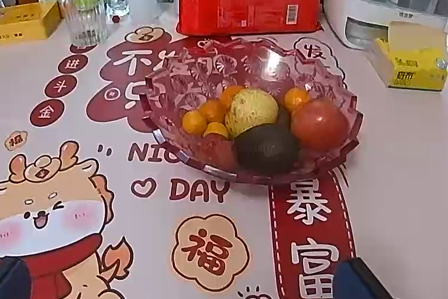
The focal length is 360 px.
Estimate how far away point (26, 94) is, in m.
0.570
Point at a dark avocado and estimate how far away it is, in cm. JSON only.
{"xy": [269, 150], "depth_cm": 36.6}
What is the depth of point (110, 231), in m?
0.390
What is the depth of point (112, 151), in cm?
47.2
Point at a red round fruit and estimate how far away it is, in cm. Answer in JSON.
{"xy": [318, 124], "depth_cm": 36.3}
